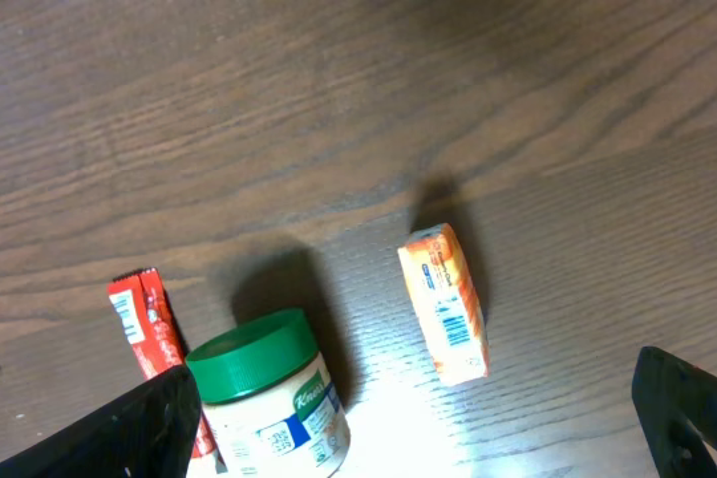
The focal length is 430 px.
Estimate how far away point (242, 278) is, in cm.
26.8
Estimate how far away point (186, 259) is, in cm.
26.9
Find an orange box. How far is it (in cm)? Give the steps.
Pixel: (433, 264)
Edge pixels: (417, 314), (475, 296)
Size in the image = √((475 - 417)² + (314 - 296)²) = 61 px
Physical size ≈ 3.1 cm
Depth = focal length · physical size / size in the image = 430 · 3.1 / 61 = 21.9 cm
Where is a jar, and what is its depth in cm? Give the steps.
Pixel: (271, 405)
Edge pixels: (211, 430), (330, 382)
Size in the image = √((330 - 211)² + (430 - 382)²) = 128 px
Physical size ≈ 6.3 cm
Depth = focal length · physical size / size in the image = 430 · 6.3 / 128 = 21.2 cm
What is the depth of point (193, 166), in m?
0.261
